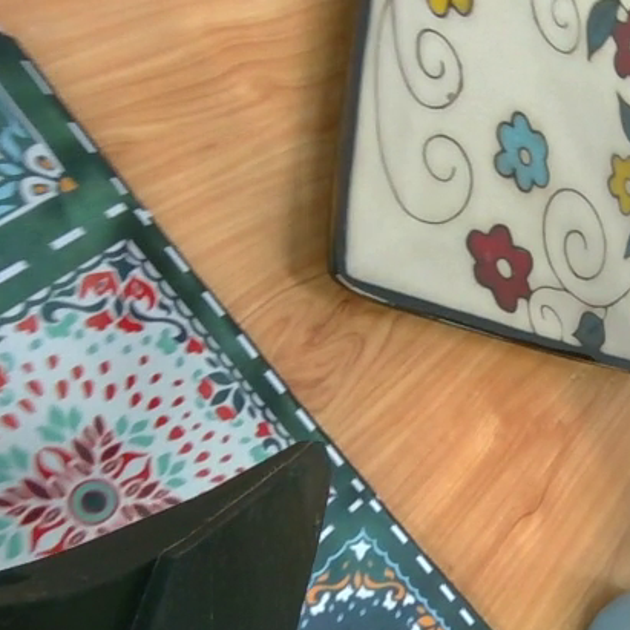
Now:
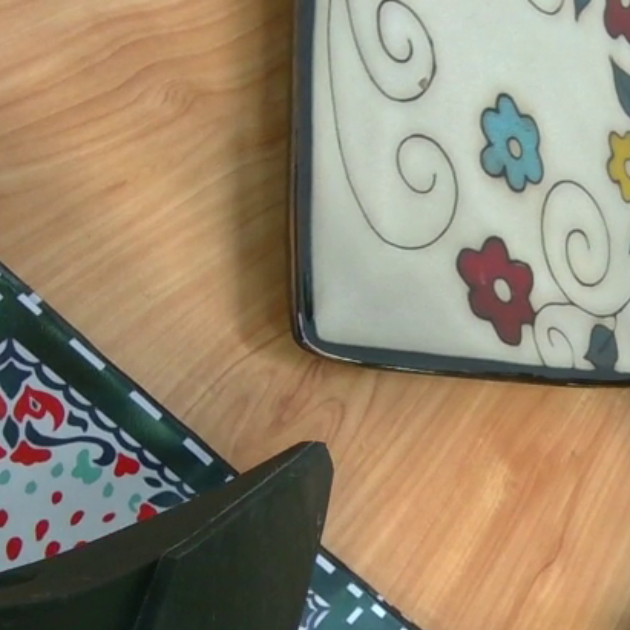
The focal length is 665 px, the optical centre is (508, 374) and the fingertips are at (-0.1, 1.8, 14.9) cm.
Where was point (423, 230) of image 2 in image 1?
[440, 210]
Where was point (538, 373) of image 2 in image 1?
[530, 338]
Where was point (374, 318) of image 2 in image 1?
[394, 269]
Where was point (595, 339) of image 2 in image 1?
[585, 322]
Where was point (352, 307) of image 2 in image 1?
[376, 258]
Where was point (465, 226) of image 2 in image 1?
[476, 212]
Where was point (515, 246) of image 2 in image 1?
[519, 235]
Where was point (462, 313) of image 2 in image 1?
[466, 279]
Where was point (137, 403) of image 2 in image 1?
[207, 302]
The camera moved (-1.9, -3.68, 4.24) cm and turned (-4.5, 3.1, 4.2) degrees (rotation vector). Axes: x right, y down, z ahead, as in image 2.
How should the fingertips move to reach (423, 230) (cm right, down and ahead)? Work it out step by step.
Match in image 1: (440, 210)
Lens distortion: small
With the camera's turn undone = (440, 210) rotated by (4.5, -3.1, -4.2) degrees = (387, 159)
Disparity in y = 159 - 230 = -71 px
Pixels from centre = 159 - 374 = -215 px
Depth = (focal length * move down - pixels from centre * move ahead) / disparity = (665 * (-3.68) - (-215) * 4.24) / (-71) = (-2447.2 - (-911.6)) / (-71) = -1535.6 / (-71) = 21.6 cm
Right of the camera = (x - centre x) * depth / focal length = (423 - 508) * 21.6 / 665 = -2.8 cm
Down from the camera = (y - centre y) * depth / focal length = (230 - 374) * 21.6 / 665 = -4.7 cm
Offset = (right, down, depth) - fingertips = (-2.8, -4.7, 21.6) - (-0.1, 1.8, 14.9) = (-2.7, -6.5, 6.7) cm
Between the fingers? no
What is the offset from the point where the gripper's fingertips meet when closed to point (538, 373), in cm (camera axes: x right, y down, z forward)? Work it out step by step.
Match in image 1: (530, 338)
Lens distortion: small
With the camera's turn undone = (530, 338) rotated by (4.5, -3.1, -4.2) degrees = (489, 285)
Disparity in y = 285 - 373 = -88 px
Pixels from centre = 285 - 374 = -89 px
Depth = (focal length * move down - pixels from centre * move ahead) / disparity = (665 * (-3.68) - (-89) * 4.24) / (-88) = (-2447.2 - (-377.36)) / (-88) = -2069.84 / (-88) = 23.5 cm
Right of the camera = (x - centre x) * depth / focal length = (538 - 508) * 23.5 / 665 = 1.1 cm
Down from the camera = (y - centre y) * depth / focal length = (373 - 374) * 23.5 / 665 = 0.0 cm
Offset = (right, down, depth) - fingertips = (1.1, 0.0, 23.5) - (-0.1, 1.8, 14.9) = (1.2, -1.8, 8.6) cm
Between the fingers? no
